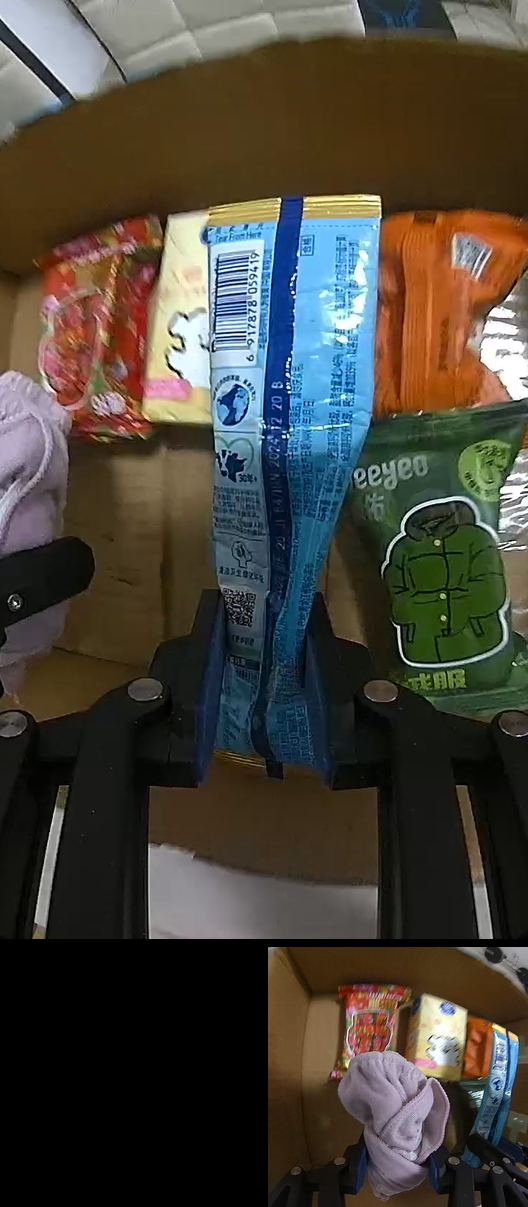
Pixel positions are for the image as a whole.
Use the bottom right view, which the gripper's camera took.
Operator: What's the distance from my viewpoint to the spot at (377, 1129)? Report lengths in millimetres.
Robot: roughly 75 mm
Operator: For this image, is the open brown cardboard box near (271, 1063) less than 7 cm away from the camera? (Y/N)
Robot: N
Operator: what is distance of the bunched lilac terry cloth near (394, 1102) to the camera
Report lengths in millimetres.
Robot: roughly 75 mm
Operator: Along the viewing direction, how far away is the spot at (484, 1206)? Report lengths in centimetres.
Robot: roughly 4.7 cm
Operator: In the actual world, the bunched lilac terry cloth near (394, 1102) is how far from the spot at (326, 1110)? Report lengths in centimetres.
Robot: roughly 12.9 cm
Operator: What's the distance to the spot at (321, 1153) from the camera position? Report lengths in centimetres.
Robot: roughly 16.7 cm
